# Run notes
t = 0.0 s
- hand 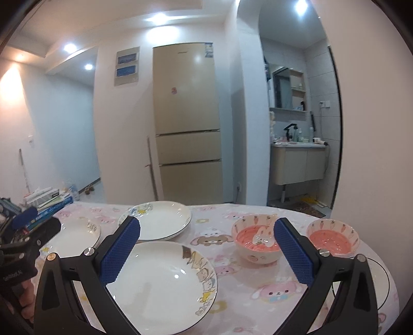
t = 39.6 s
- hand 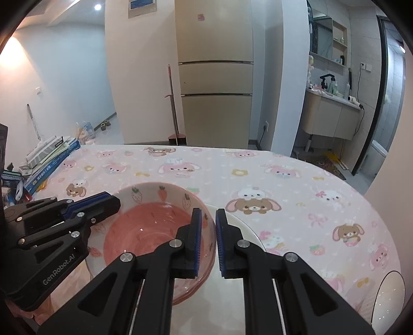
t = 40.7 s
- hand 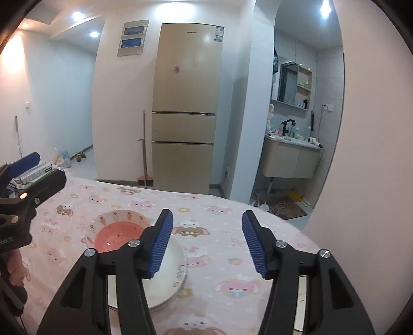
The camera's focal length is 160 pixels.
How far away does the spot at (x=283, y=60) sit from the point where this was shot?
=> 1.43 meters
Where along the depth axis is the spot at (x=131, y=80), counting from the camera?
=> 1.41 meters
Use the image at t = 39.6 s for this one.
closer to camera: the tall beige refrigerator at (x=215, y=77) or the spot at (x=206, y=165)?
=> the spot at (x=206, y=165)
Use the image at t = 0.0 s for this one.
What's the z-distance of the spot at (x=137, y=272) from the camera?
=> 0.23 meters
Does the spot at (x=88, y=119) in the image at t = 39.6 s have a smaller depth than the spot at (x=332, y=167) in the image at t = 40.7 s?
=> nope
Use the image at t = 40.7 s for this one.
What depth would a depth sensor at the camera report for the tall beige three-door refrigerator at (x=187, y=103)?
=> 1.15 meters
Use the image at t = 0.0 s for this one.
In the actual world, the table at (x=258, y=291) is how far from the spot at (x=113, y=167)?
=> 1.95 meters
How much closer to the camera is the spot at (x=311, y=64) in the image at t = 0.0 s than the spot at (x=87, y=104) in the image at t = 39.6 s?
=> 0.72 meters
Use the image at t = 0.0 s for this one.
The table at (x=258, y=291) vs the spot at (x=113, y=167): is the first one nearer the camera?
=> yep
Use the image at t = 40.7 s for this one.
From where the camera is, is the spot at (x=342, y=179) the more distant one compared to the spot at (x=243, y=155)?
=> nope
